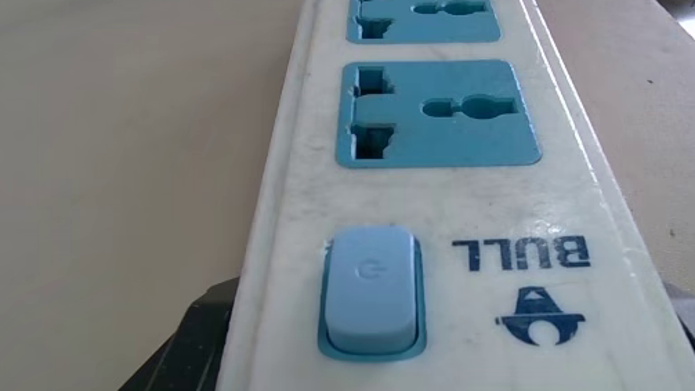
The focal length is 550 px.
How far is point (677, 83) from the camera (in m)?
0.159
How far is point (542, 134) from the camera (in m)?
0.088
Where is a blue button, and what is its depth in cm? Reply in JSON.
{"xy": [370, 314], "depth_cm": 6.3}
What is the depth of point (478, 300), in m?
0.067
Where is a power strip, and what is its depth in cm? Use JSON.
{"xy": [456, 348], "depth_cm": 6.3}
